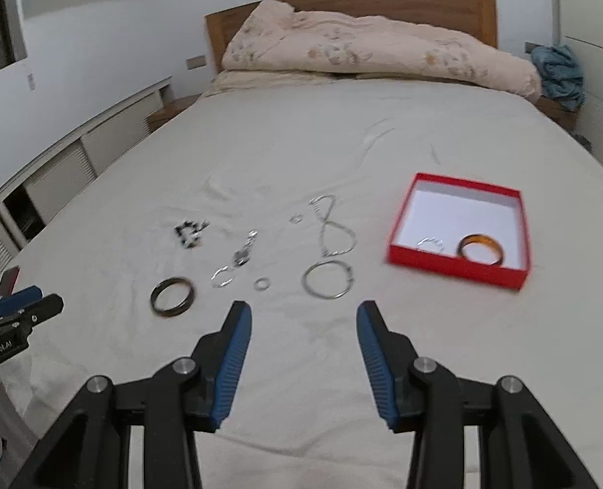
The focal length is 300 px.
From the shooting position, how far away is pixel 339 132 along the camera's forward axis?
2.605ft

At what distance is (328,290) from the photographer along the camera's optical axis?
1.301 ft

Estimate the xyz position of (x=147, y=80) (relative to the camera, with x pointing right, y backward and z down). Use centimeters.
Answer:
(-107.9, -168.3, -112.9)

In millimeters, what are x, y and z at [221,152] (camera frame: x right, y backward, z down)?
(-227, -811, -261)

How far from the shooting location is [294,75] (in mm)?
1336

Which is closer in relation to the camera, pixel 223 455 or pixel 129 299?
pixel 223 455

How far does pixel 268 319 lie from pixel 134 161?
86.8cm

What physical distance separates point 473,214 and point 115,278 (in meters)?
0.641

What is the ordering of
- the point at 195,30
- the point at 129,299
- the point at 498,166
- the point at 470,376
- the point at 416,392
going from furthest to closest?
1. the point at 195,30
2. the point at 498,166
3. the point at 129,299
4. the point at 470,376
5. the point at 416,392

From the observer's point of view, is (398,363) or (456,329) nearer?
(398,363)

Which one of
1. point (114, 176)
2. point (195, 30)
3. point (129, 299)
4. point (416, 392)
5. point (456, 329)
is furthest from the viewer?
point (195, 30)

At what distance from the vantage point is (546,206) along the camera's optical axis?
0.442 m

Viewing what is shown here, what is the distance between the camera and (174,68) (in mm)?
1843

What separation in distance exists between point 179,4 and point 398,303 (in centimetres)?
226.6

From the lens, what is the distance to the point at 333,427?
10.28 inches

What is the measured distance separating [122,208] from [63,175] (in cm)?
102.8

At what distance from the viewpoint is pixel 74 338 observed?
1.236ft

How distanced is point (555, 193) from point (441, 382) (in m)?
0.653

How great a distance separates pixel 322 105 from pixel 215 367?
1074 millimetres

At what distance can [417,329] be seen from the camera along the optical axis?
0.329 metres

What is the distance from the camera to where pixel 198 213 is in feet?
1.925

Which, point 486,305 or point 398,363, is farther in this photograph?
point 486,305

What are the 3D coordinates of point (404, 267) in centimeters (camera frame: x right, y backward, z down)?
(14.3, -40.4, 3.3)
